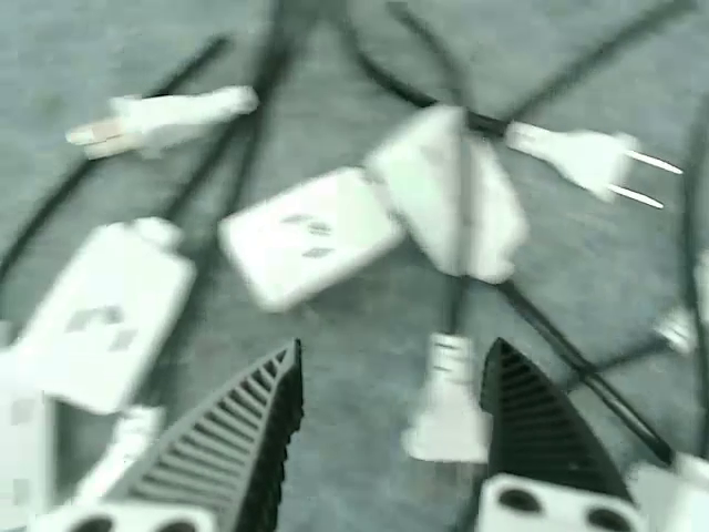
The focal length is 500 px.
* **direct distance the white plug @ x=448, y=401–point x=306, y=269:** 6.2 centimetres
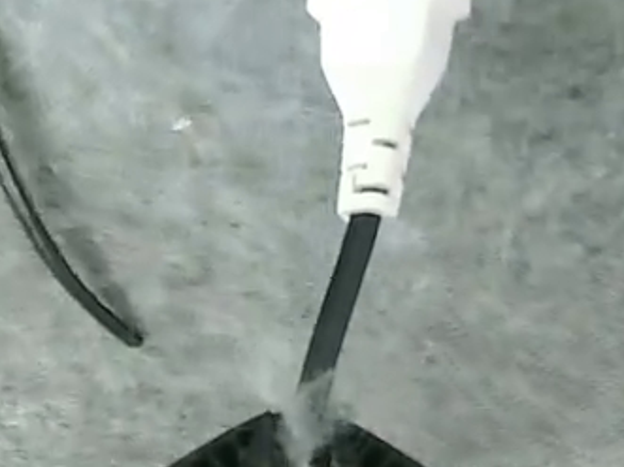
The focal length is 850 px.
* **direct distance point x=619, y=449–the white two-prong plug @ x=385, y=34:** 13.5 centimetres
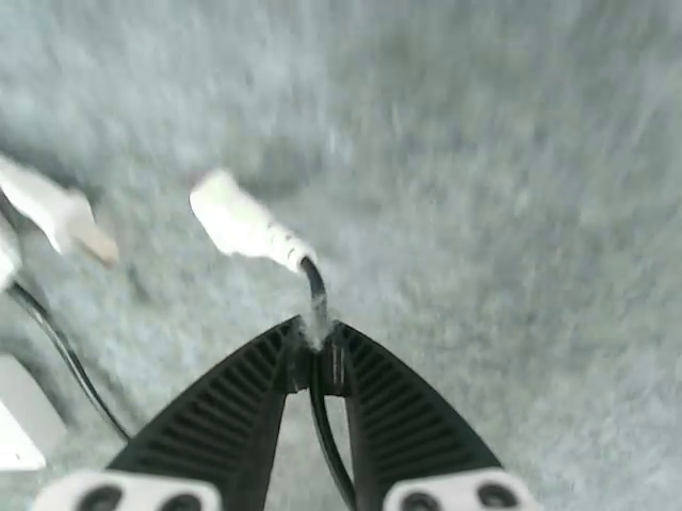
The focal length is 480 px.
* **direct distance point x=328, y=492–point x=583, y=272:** 15.5 centimetres
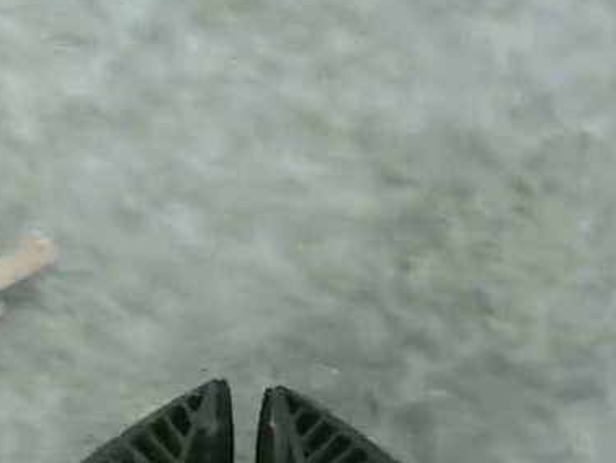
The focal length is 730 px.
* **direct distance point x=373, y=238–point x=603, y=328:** 6.2 centimetres
